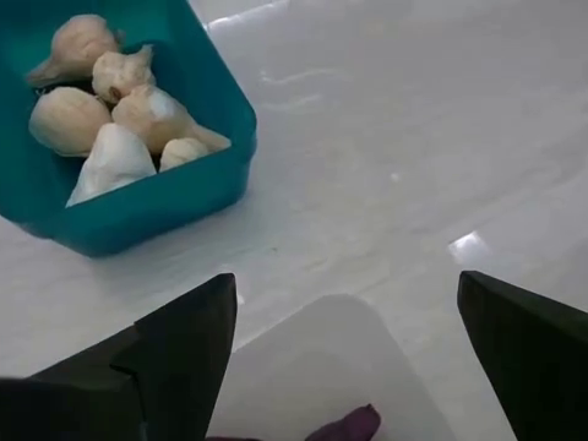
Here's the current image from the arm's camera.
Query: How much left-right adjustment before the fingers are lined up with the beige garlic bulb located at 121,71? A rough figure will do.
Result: Left 131 mm
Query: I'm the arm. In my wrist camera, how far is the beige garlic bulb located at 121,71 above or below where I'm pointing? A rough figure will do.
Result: Up 61 mm
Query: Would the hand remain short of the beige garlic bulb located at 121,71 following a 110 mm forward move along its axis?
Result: Yes
